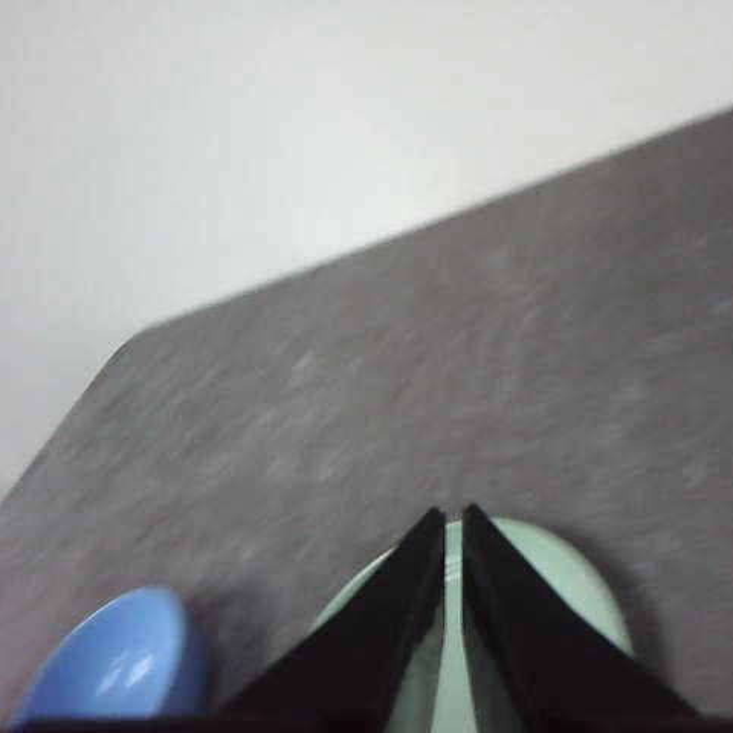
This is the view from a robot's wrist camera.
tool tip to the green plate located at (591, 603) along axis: 16.7 centimeters
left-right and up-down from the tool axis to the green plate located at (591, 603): 6.8 centimeters right; 15.9 centimeters down
